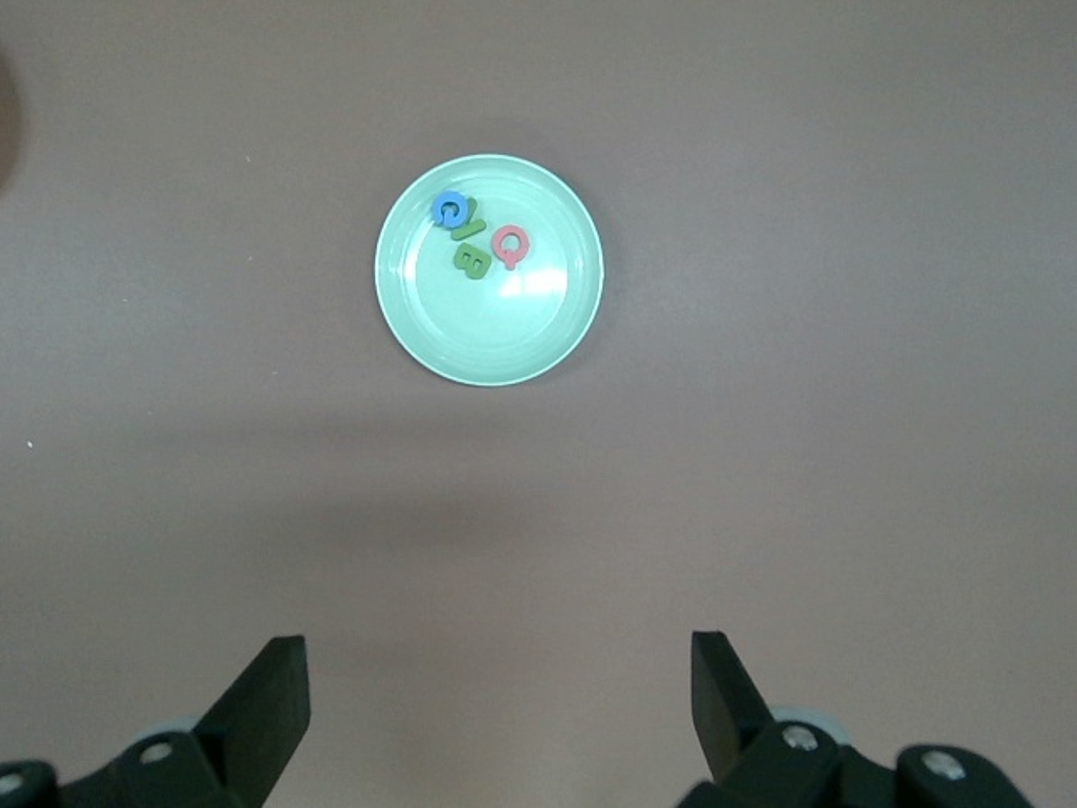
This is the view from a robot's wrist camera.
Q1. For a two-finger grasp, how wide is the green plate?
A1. about 198 millimetres

